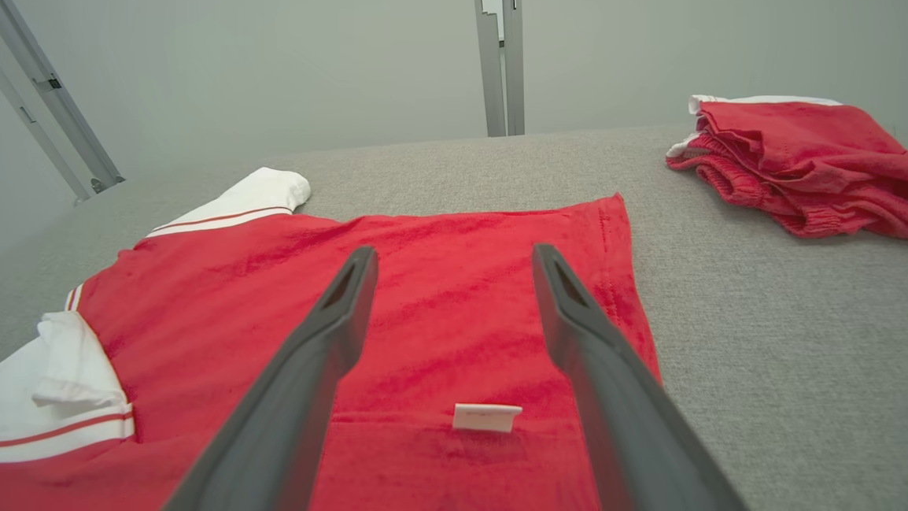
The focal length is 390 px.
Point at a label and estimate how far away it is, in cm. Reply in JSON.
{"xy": [487, 416], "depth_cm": 17.0}
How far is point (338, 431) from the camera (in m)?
0.187
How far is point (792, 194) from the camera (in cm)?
24.4
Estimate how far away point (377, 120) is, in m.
0.812
